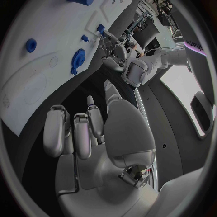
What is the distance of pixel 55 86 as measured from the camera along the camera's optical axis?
0.149m

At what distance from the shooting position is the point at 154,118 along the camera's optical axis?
140.3cm

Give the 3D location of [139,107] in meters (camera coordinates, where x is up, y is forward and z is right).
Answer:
(0.026, 2.084, 1.238)

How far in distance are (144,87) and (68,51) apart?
2.748 meters

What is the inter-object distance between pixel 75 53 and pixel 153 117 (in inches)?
77.14

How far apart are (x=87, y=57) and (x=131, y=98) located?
6.575ft

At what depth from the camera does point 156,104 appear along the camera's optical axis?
146.1cm

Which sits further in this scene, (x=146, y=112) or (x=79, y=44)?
(x=146, y=112)

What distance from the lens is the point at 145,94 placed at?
202.2 centimetres

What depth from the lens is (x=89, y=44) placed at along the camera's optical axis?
18.3cm

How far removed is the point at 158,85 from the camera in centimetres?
162.0

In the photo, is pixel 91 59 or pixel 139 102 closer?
pixel 91 59

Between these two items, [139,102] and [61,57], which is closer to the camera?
[61,57]

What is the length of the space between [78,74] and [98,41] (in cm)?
16.2

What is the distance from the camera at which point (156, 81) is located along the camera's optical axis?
171.3cm

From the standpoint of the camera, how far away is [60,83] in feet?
0.549

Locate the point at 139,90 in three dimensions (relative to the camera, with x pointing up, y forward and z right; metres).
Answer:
(0.643, 2.451, 1.435)
